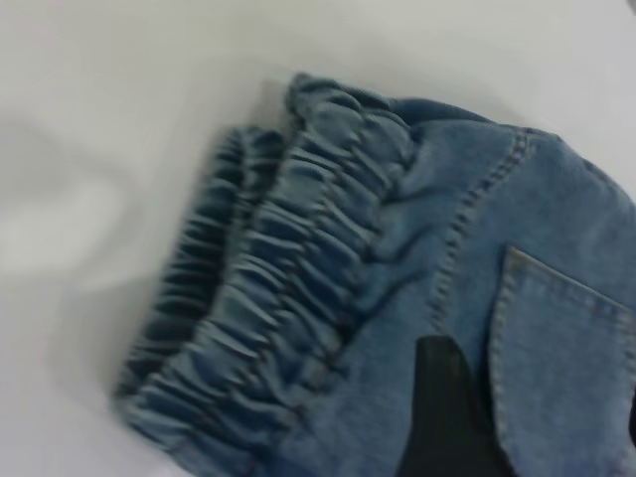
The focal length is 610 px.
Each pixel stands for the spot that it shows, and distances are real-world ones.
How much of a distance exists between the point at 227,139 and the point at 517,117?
173 millimetres

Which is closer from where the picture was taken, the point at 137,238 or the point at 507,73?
the point at 137,238

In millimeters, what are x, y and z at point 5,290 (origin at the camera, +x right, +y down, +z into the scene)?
(-101, 14, 194)

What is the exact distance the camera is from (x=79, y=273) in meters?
0.206

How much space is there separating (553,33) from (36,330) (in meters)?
0.301

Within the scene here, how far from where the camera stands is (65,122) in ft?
0.665

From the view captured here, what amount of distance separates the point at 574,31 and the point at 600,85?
0.043 meters

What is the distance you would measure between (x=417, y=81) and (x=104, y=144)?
150 mm

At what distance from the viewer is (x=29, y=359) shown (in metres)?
0.197

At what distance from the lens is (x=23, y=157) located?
196 millimetres

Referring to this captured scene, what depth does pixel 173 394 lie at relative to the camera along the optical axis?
0.650 feet

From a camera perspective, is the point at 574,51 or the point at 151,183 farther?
the point at 574,51

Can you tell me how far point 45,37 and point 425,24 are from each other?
0.171 metres

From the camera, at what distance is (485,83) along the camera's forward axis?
0.314 metres

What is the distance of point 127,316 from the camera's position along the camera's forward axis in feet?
0.707

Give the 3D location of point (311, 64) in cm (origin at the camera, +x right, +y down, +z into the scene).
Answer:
(-0.6, -7.8, 26.2)

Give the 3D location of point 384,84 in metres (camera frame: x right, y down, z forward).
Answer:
(0.028, -0.075, 0.284)

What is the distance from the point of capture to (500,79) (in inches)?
12.61

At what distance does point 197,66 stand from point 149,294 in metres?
0.086

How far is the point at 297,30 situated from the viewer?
252 mm
